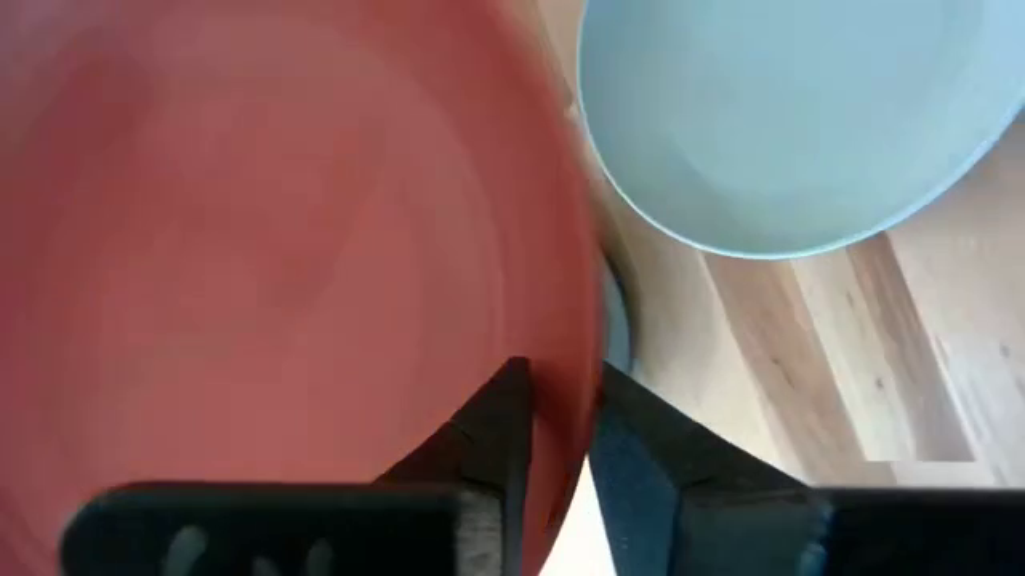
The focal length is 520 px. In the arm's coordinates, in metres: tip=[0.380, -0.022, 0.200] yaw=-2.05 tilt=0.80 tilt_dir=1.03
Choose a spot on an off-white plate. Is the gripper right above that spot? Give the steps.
Off-white plate: pixel (791, 117)
Where the gripper would land: (831, 250)
Gap right in the picture ≈ -0.032 m
Gap up in the picture ≈ 0.057 m
Picture right, in the arm's axes = (cos(yaw), sin(yaw)) = (cos(-2.05), sin(-2.05)) = (-0.461, -0.887)
Picture up, in the arm's axes = (-sin(yaw), cos(yaw)) = (0.887, -0.461)
Move = gap right · picture right + gap up · picture up = -0.032 · (-0.461, -0.887) + 0.057 · (0.887, -0.461) = (0.065, 0.002) m
Target = tip + move = (0.380, -0.022) + (0.065, 0.002) = (0.445, -0.020) m
Length of the move = √(0.065² + 0.002²) = 0.065 m
Lined up (within 0.02 m)? 0.065 ≥ 0.02, so no
